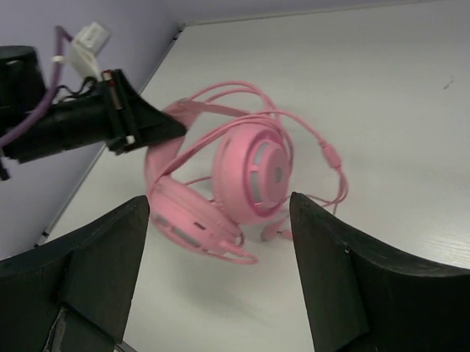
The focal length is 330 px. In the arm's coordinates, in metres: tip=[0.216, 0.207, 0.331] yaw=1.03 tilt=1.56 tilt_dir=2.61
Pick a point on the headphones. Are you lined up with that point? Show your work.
Headphones: at (251, 167)
Where the gripper would land, going straight down: (353, 334)
Offset right in the image ~ -0.028 m
Offset up in the image ~ 0.105 m
Image right, in the arm's axes = (cos(yaw), sin(yaw)) = (cos(1.03), sin(1.03)) = (0.515, 0.857)
Image up, in the arm's axes = (-sin(yaw), cos(yaw)) = (-0.857, 0.515)
Move = offset right * image right + offset up * image up = -0.028 * (0.515, 0.857) + 0.105 * (-0.857, 0.515) = (-0.104, 0.030) m
Target = tip + move = (0.216, 0.207) + (-0.104, 0.030) = (0.112, 0.237) m
Length of the move = sqrt((-0.104)**2 + 0.030**2) = 0.108 m
Lined up (within 0.02 m)? 0.108 >= 0.02, so no
